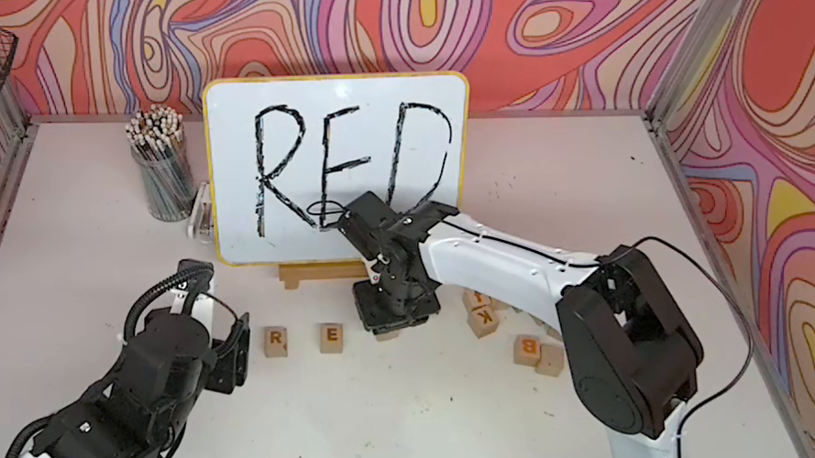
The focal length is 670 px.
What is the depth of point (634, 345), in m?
0.547
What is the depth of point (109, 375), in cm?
61.6
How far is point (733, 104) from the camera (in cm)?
104.7
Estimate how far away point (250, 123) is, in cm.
88.1
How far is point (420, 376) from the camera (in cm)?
91.6
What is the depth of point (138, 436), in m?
0.592
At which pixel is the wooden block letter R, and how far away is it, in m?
(276, 342), 0.918 m
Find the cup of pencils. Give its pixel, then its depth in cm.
(157, 137), 94.7 cm
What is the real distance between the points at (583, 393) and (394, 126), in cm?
42.9
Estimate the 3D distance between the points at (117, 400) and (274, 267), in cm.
40.2
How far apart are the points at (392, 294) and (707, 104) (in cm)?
71.1
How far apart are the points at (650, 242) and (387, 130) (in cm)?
41.0
